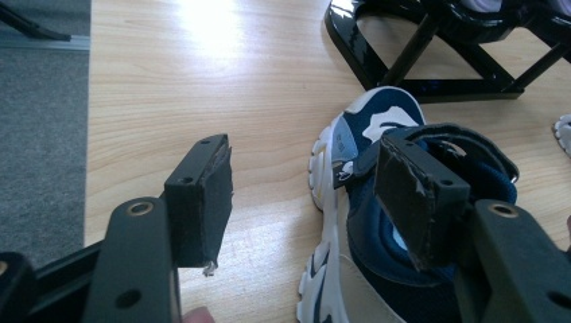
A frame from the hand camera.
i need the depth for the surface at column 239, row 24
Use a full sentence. The range from the camera to the surface at column 239, row 24 is 32.0 cm.
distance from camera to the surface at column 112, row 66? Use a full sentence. Seen from the camera, the surface at column 112, row 66 lies at a depth of 23.5 cm.
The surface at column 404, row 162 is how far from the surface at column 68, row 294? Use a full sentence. The surface at column 404, row 162 lies at a distance from the surface at column 68, row 294 of about 9.0 cm.
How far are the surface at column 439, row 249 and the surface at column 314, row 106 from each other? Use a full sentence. The estimated distance from the surface at column 314, row 106 to the surface at column 439, row 249 is 21.3 cm.
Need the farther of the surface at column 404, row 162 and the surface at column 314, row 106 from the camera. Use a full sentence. In this photo, of the surface at column 404, row 162 and the surface at column 314, row 106, the more distant one is the surface at column 314, row 106.
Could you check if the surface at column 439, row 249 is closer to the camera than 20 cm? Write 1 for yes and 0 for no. 1
